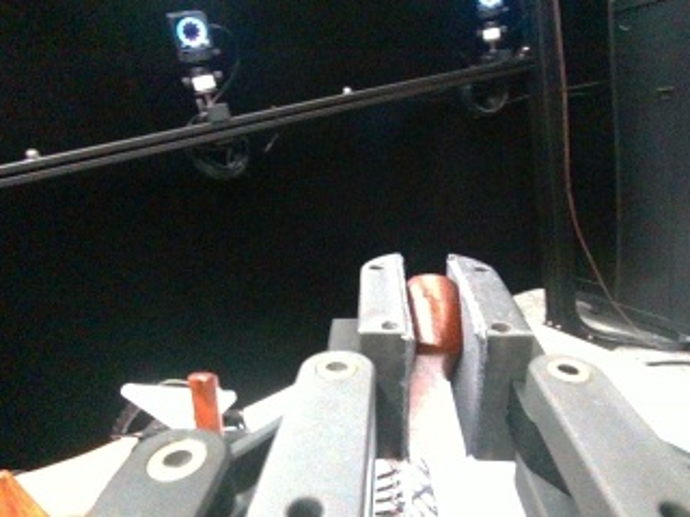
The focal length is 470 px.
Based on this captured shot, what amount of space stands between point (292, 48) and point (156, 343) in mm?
705

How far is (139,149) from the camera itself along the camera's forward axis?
2.877ft

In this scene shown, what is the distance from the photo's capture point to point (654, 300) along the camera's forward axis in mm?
1461

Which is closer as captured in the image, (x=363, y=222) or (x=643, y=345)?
(x=363, y=222)

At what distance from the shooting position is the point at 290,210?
1.100 meters

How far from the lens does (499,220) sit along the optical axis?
1450 millimetres

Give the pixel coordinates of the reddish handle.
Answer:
(436, 311)

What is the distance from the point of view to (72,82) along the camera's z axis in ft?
2.970

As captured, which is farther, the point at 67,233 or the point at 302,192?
the point at 302,192

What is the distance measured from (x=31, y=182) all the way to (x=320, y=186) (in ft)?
1.839

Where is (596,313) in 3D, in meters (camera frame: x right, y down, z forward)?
(0.897, 0.197, 1.613)

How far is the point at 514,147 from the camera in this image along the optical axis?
142.5 centimetres

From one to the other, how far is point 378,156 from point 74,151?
656 millimetres

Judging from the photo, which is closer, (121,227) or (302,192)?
(121,227)

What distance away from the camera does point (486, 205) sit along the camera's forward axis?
4.624ft

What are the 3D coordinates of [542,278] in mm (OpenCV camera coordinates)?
(689, 71, 1591)

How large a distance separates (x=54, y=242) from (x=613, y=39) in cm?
147.9

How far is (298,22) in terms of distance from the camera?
1035 millimetres
